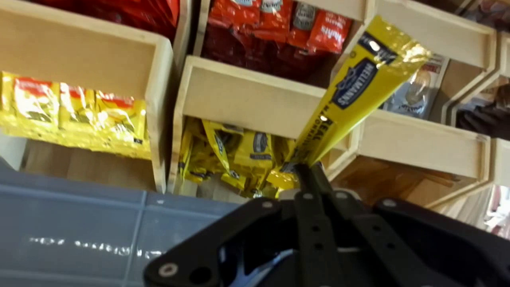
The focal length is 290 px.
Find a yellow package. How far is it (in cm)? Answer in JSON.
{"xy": [388, 57], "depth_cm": 11.3}
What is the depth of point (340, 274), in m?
0.076
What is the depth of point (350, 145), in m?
0.265
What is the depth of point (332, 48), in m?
0.305
